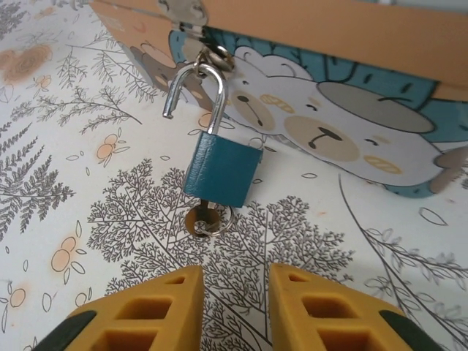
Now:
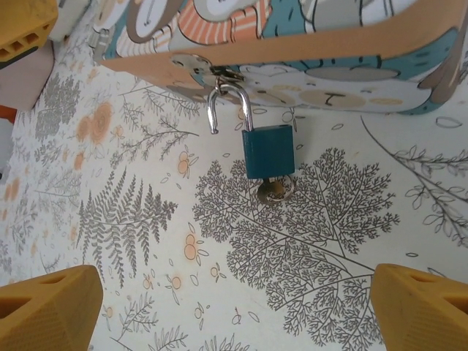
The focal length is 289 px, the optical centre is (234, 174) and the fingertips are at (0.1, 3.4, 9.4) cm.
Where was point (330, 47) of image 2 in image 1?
[385, 45]
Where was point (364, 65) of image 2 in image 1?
[401, 100]
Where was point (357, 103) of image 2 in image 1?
[347, 155]
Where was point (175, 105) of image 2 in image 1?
[129, 82]
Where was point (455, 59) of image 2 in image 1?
out of view
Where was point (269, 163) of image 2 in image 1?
[217, 183]
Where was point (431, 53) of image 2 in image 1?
out of view
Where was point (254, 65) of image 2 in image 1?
[258, 51]
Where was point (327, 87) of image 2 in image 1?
[328, 119]
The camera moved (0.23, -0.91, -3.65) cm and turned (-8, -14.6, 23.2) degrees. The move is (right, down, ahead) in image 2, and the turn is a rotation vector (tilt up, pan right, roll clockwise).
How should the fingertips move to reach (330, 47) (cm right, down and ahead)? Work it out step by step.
Same point in image 1: (385, 45)
Lens distortion: small
Without the rotation = (385, 45) rotated by (8, 14.6, -23.2) degrees = (419, -117)
Shift in y = -117 - 47 = -164 px
Pixels from centre = -117 - 174 = -291 px
Depth = (focal length * move down - pixels from centre * move ahead) / shift = (289 * (-0.91) - (-291) * (-3.65)) / (-164) = (-262.99 - 1062.15) / (-164) = -1325.14 / (-164) = 8.1 cm
Right of the camera = (x - centre x) * depth / focal length = (330 - 234) * 8.1 / 289 = 2.7 cm
Down from the camera = (y - centre y) * depth / focal length = (47 - 174) * 8.1 / 289 = -3.6 cm
From the fingertips = (right, down, depth) - fingertips = (2.7, -3.6, 8.1) - (0.1, 3.4, 9.4) = (2.6, -7.0, -1.3) cm
If I closed now, would that point be between the fingertips? no
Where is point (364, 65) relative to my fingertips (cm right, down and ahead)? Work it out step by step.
Same point in image 1: (401, 100)
Lens distortion: small
Without the rotation = (401, 100) rotated by (8, 14.6, -23.2) degrees = (466, -60)
Shift in y = -60 - 65 = -125 px
Pixels from centre = -60 - 174 = -234 px
Depth = (focal length * move down - pixels from centre * move ahead) / shift = (289 * (-0.91) - (-234) * (-3.65)) / (-125) = (-262.99 - 854.1) / (-125) = -1117.09 / (-125) = 8.9 cm
Right of the camera = (x - centre x) * depth / focal length = (364 - 234) * 8.9 / 289 = 4.0 cm
Down from the camera = (y - centre y) * depth / focal length = (65 - 174) * 8.9 / 289 = -3.4 cm
From the fingertips = (right, down, depth) - fingertips = (4.0, -3.4, 8.9) - (0.1, 3.4, 9.4) = (3.9, -6.8, -0.5) cm
If I closed now, would that point be between the fingertips? no
